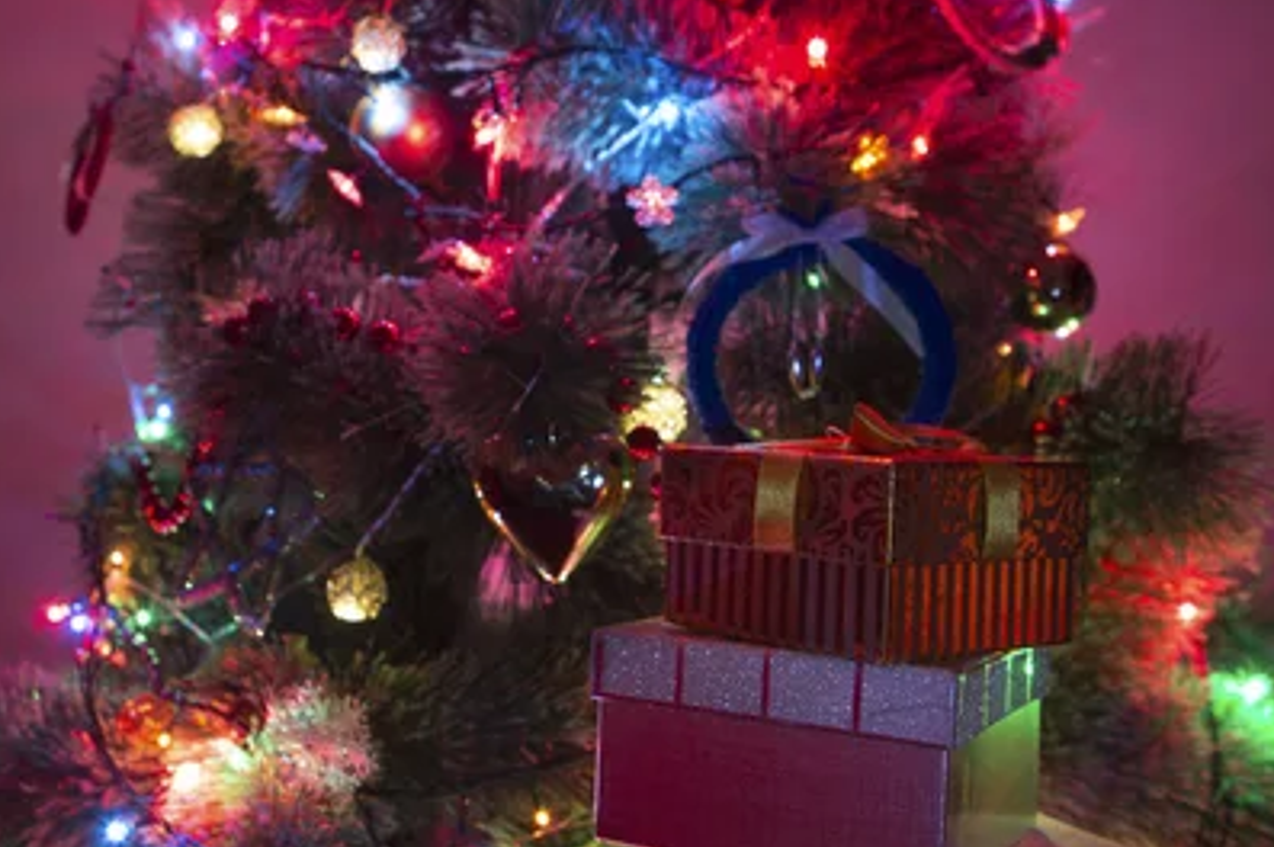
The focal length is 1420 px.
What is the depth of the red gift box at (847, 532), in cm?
66.6
